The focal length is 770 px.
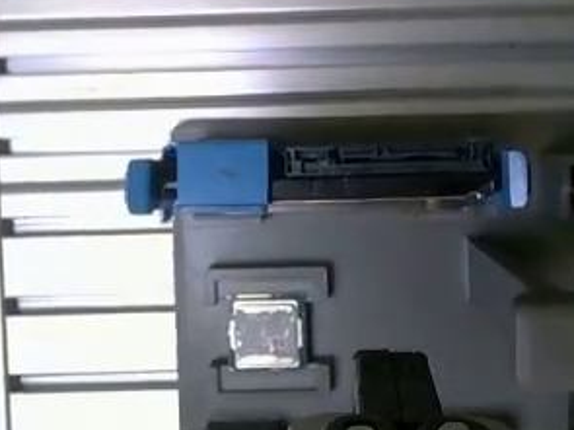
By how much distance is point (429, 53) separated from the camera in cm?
36.9

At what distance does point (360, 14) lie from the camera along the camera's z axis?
1.209ft

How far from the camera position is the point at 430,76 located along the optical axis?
0.370 m

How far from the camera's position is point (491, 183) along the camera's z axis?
0.221 m

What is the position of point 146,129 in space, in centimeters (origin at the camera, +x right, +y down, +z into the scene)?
(-6.8, -4.2, 38.1)

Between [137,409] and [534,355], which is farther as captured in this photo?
[137,409]

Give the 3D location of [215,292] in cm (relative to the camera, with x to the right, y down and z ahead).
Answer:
(-3.4, 3.6, 37.0)

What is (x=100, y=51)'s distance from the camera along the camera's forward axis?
37.8cm

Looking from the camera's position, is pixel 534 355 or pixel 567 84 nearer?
pixel 534 355

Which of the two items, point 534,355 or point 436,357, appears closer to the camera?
point 534,355

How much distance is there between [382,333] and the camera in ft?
1.236

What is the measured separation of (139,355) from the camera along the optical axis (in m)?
0.393

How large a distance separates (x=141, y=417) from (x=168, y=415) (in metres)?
0.014

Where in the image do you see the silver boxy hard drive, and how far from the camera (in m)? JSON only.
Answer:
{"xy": [318, 174], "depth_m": 0.225}

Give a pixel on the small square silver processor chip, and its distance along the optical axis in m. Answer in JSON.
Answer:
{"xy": [267, 329], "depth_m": 0.368}

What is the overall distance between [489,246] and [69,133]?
0.212m

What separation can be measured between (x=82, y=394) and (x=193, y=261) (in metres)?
0.090

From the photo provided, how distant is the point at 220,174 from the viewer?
0.725 feet

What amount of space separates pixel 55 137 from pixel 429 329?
0.206 meters
